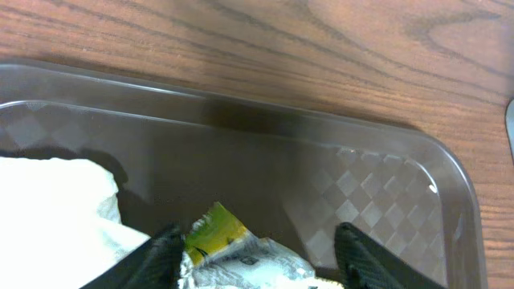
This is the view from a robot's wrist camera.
What distance is the dark brown tray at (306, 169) from the camera at? Round it. Roughly 16 cm.
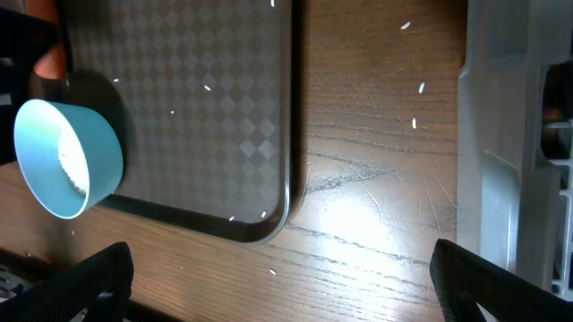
What distance is the dark brown tray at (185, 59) from the camera at? Round it. Roughly 25 cm.
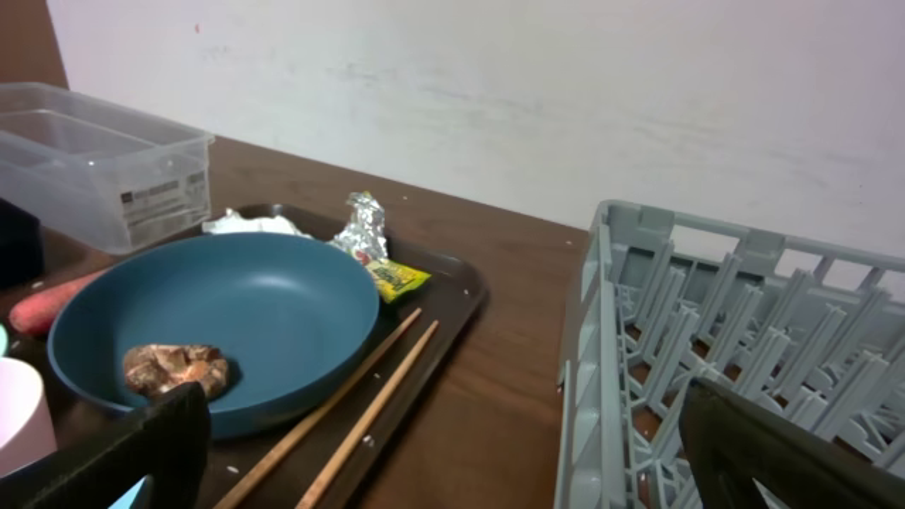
What distance is the dark brown tray at (450, 296) from the camera at? Round it. Roughly 44 cm.
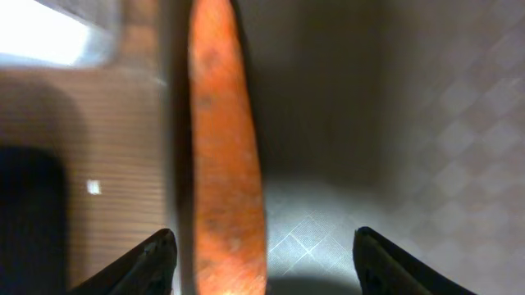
What distance is the orange carrot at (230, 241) from the camera at? Round it. Roughly 10 cm.
